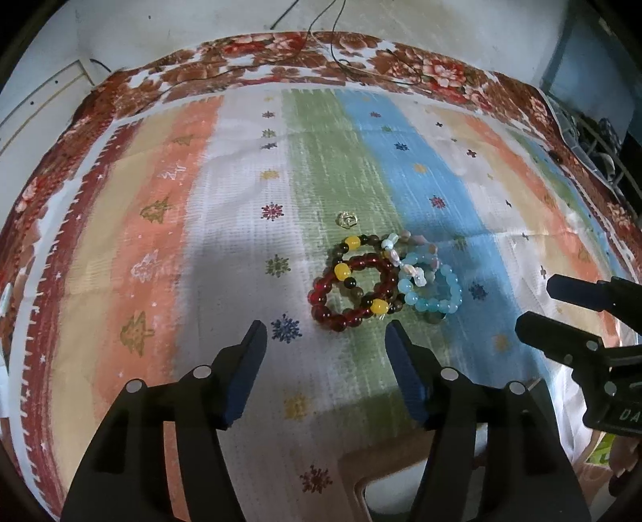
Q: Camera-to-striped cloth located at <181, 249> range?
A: 20.1 centimeters
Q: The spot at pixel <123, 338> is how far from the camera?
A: 15.1 centimeters
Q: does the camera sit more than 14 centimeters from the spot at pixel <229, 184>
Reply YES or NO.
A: YES
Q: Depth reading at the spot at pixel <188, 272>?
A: 19.1 centimeters
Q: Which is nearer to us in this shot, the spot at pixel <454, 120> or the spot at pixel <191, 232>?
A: the spot at pixel <191, 232>
